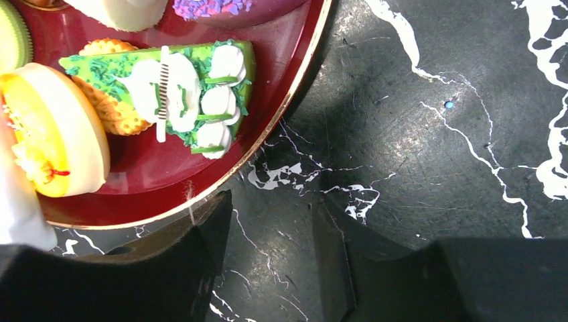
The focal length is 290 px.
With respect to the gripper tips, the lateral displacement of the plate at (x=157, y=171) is 7 cm left.
